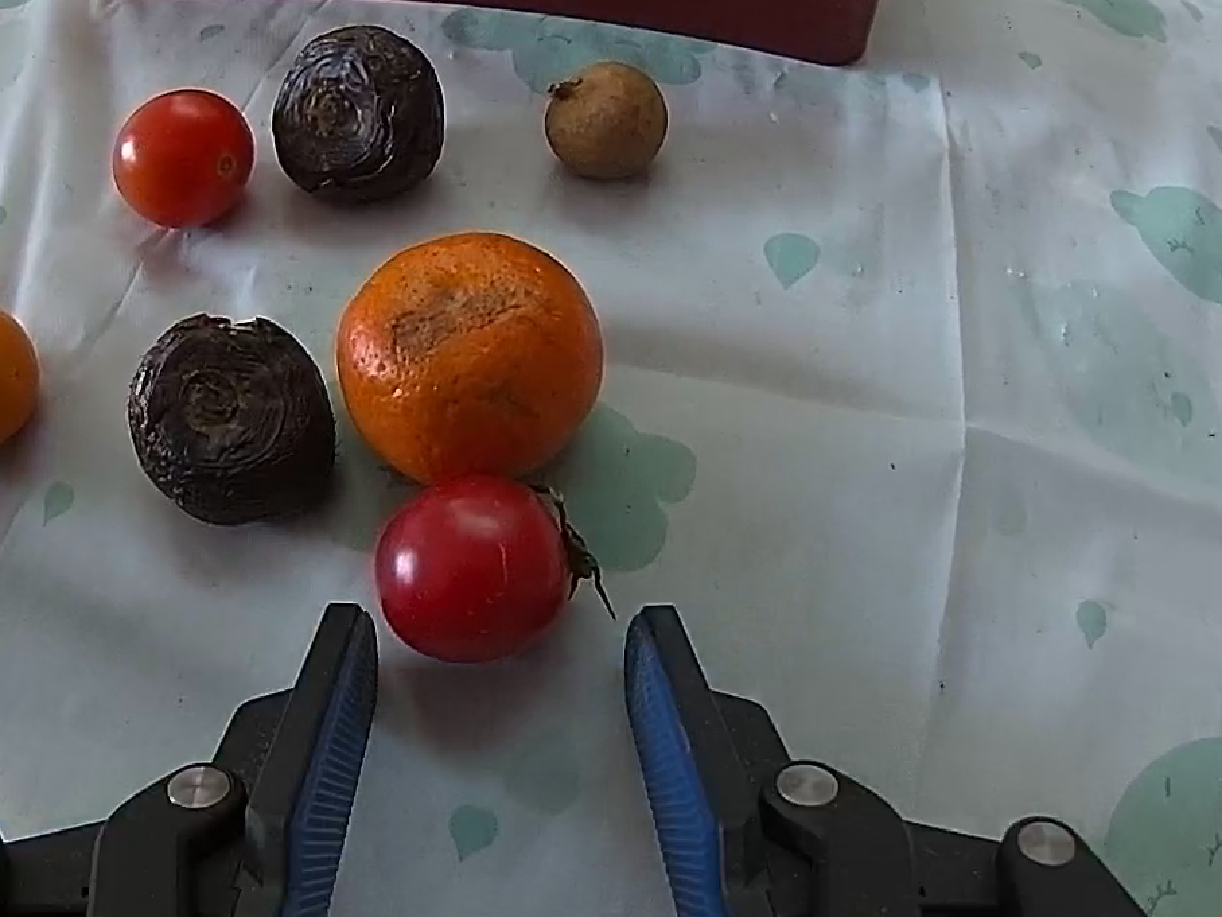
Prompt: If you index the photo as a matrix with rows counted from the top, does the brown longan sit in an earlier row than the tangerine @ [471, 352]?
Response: Yes

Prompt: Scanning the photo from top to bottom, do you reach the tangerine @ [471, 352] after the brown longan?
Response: Yes

